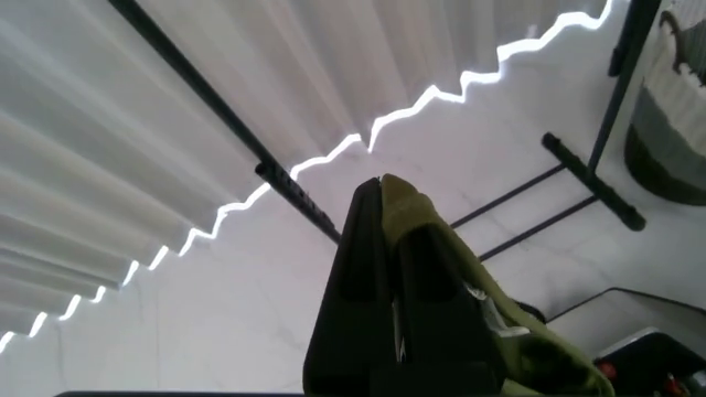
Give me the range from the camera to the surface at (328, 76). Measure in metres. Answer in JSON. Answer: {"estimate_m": 1.22}
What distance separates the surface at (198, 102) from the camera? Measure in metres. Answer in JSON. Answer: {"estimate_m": 1.10}
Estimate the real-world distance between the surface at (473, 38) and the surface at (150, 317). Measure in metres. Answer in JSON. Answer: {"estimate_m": 1.67}
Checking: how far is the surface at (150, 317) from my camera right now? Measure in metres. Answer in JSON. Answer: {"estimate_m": 1.45}
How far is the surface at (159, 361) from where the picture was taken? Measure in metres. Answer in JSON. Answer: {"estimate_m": 1.35}
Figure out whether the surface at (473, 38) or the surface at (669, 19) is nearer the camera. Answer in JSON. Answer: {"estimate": "surface at (669, 19)"}
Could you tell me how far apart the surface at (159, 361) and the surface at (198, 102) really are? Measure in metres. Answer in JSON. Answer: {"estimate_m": 0.99}
